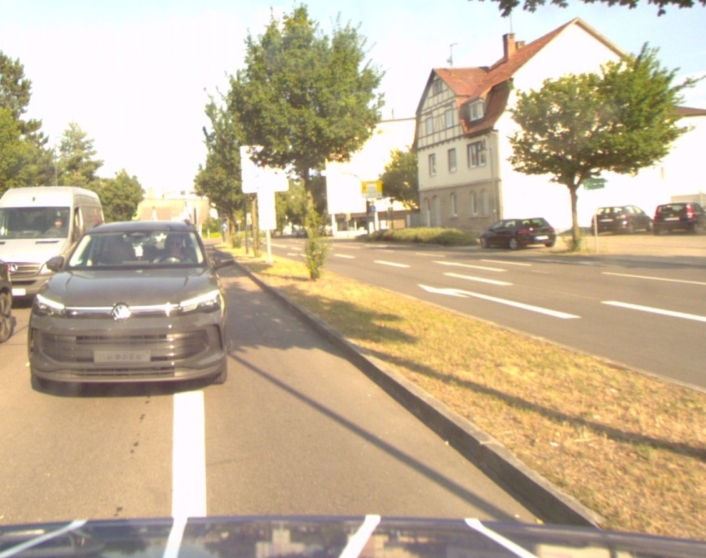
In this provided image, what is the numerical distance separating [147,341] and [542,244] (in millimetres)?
26141

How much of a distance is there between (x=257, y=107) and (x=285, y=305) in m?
4.05

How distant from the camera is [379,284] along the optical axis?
15.5m

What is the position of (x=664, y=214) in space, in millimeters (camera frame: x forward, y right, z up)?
(32557, 13864, 3242)

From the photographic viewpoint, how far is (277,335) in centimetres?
864

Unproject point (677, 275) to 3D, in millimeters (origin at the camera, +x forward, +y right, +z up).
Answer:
(17826, 7797, 207)

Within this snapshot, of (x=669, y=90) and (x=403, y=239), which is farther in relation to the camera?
(x=403, y=239)

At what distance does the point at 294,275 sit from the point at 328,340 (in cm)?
930

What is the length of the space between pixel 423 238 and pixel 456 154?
6976 mm

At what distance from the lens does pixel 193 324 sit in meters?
4.89

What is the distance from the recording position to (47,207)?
10877mm

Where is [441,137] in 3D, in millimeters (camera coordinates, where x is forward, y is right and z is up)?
(42372, 5512, 9845)

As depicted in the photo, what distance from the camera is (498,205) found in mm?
36850

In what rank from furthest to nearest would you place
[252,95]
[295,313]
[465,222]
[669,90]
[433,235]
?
[465,222], [433,235], [669,90], [252,95], [295,313]

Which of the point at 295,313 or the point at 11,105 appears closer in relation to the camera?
the point at 295,313

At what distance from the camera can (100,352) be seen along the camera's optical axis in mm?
4306

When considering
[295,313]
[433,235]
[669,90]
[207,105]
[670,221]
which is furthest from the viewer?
[433,235]

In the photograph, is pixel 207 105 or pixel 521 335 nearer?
pixel 521 335

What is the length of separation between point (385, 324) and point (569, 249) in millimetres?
18761

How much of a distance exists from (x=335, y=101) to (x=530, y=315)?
5.40 meters

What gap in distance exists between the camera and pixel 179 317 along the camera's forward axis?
464 cm

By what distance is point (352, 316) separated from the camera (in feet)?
31.6

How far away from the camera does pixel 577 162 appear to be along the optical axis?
89.4 feet
